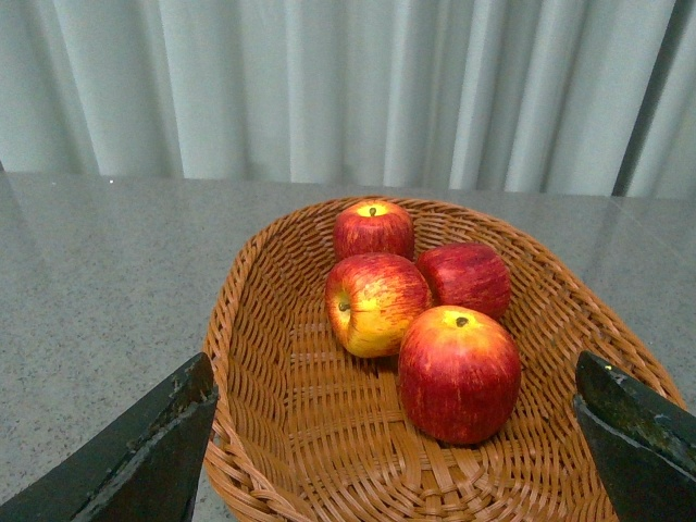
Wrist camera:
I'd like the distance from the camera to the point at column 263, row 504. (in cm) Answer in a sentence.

It's 15.8 cm away.

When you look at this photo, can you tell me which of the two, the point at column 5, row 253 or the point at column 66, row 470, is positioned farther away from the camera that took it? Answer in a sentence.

The farther one is the point at column 5, row 253.

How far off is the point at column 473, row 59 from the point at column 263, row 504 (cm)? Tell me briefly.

Roughly 57.9 cm in a straight line.

